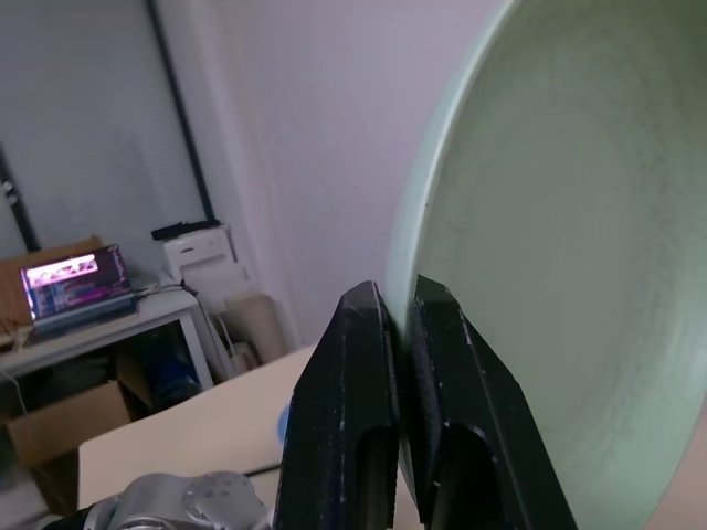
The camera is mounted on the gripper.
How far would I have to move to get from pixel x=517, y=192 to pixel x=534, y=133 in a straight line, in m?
0.017
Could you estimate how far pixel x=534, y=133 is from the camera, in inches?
4.6
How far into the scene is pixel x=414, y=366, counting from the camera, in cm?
7.1
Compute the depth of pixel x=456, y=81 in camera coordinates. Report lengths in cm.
7.3
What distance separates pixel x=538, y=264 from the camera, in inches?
5.0
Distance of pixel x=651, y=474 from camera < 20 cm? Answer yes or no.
Yes.
